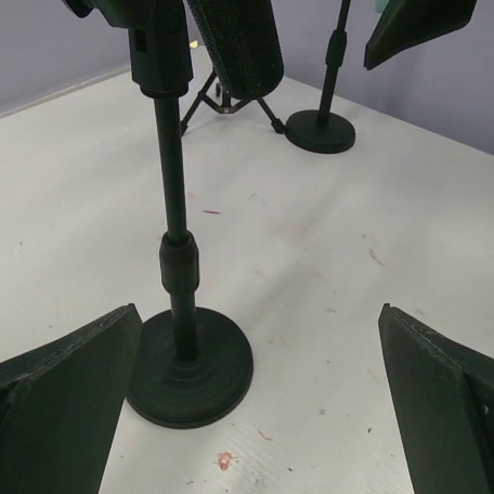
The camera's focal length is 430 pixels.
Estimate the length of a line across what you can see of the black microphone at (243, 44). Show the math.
Actual span: about 3.7 cm
Edges: (208, 52), (277, 38)
Span in pixels = sqrt((277 - 208)^2 + (52 - 38)^2) = 70 px
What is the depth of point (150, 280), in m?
0.421
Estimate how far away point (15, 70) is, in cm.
60.8
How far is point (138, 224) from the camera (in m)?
0.475
